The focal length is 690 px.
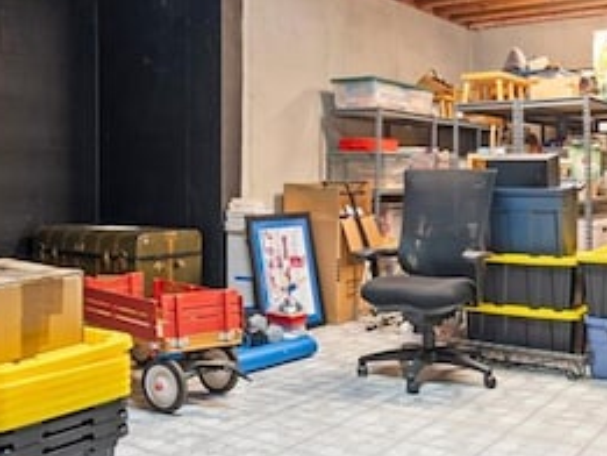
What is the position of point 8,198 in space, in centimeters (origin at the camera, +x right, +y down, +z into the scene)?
(-209, -24, 565)

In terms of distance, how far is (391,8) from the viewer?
682 cm

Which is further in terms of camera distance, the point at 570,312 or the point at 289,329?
the point at 289,329

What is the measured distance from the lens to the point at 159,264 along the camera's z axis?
504 cm

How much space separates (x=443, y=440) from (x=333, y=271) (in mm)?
2571

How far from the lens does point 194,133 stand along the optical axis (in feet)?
17.4

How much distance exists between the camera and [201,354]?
3.72 meters

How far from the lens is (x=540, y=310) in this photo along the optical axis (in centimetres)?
389

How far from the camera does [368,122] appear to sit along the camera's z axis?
6.44 m

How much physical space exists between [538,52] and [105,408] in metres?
6.89

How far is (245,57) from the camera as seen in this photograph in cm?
529

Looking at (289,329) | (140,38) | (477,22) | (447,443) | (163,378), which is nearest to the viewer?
(447,443)

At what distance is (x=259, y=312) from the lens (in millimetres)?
5072

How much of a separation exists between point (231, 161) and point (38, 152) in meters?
1.59

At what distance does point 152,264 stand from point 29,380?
9.70 ft

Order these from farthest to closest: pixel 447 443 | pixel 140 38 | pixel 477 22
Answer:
pixel 477 22, pixel 140 38, pixel 447 443

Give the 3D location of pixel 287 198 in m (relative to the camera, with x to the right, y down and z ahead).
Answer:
(-0.10, -0.24, 5.66)

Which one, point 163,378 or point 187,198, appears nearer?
point 163,378

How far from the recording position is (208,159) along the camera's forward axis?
5.24m

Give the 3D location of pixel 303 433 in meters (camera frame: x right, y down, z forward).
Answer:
(0.02, 0.88, 3.10)

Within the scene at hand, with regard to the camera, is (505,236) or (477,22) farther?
(477,22)

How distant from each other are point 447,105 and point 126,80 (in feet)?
9.32

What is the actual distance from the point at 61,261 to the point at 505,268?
3231 millimetres
